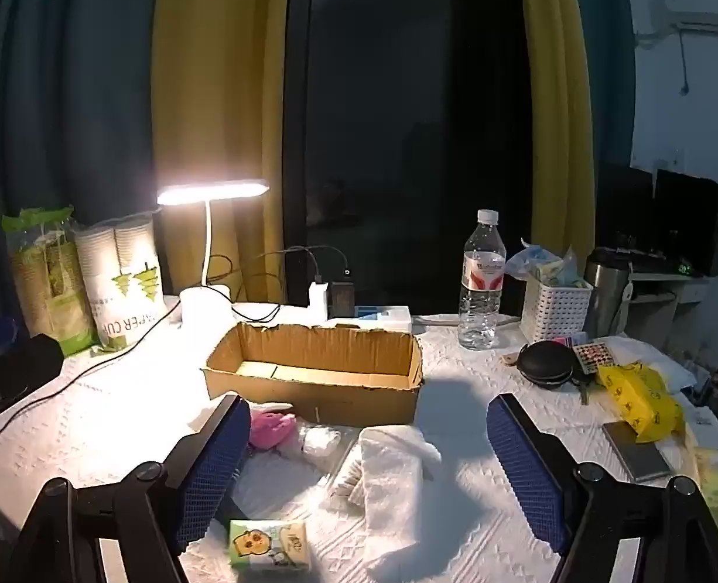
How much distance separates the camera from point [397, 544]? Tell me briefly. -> About 24.2 centimetres.
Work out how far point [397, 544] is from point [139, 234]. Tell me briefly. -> About 57.5 centimetres, straight-line.
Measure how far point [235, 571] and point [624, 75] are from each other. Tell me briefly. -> 199.1 centimetres or so.
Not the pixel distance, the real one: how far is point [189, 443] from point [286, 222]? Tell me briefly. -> The distance is about 80.3 centimetres.
